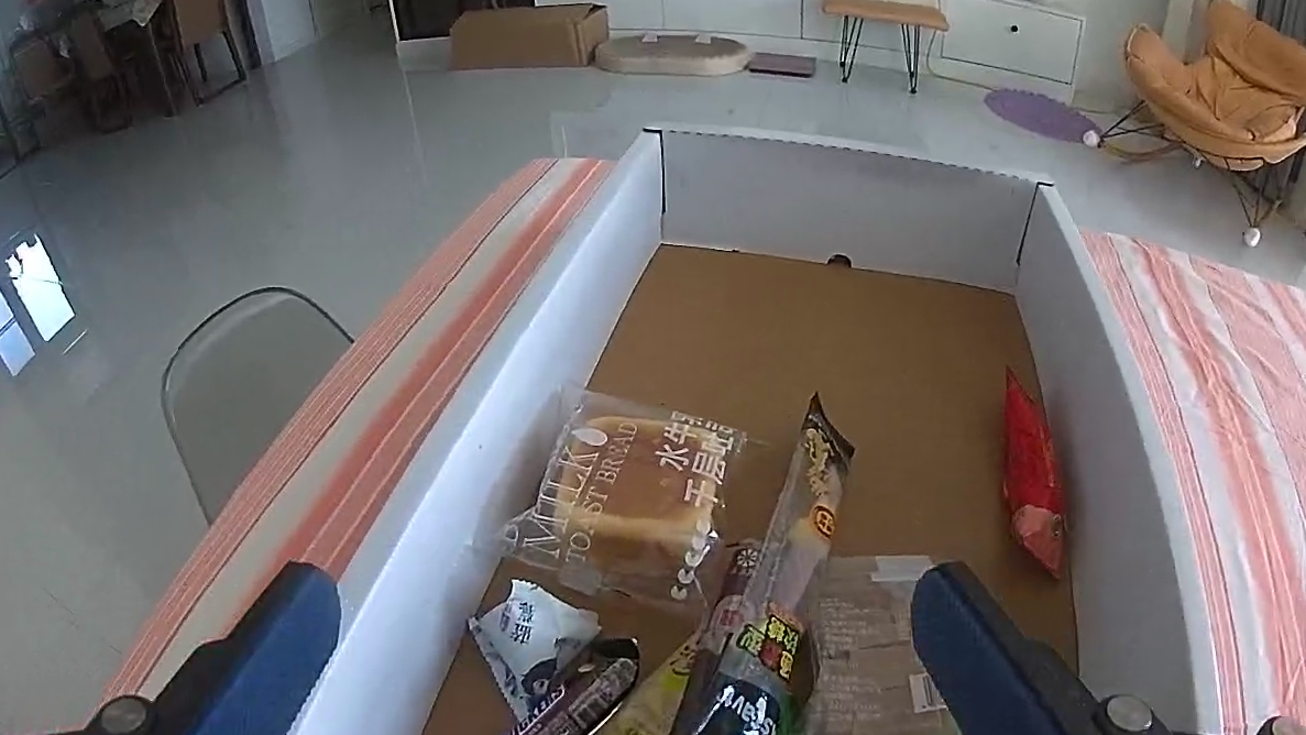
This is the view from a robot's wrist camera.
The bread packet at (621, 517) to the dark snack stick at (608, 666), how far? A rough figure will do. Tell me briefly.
Straight-line distance, the bread packet at (621, 517) to the dark snack stick at (608, 666): 6 cm.

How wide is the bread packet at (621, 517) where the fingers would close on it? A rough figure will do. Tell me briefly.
The real-world width of the bread packet at (621, 517) is close to 8 cm.

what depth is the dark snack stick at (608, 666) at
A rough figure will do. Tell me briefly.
The distance from the camera to the dark snack stick at (608, 666) is 26 cm.

